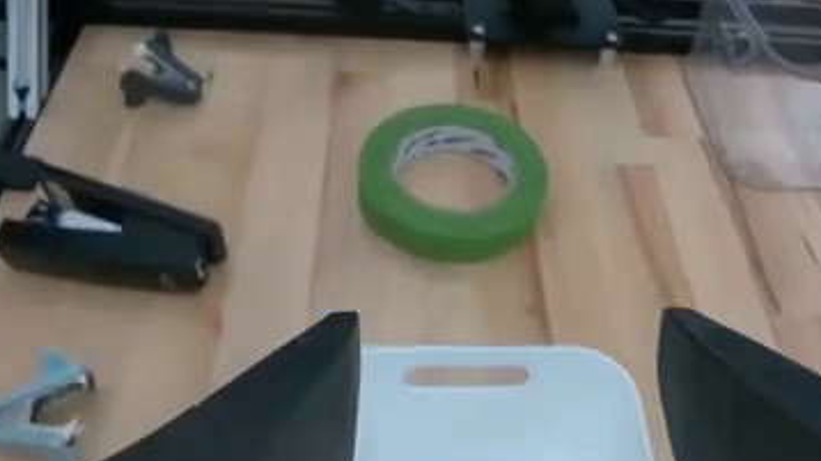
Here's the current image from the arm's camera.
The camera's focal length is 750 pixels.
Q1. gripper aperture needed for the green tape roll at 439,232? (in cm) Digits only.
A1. 11.7

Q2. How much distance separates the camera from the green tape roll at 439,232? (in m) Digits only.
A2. 0.443

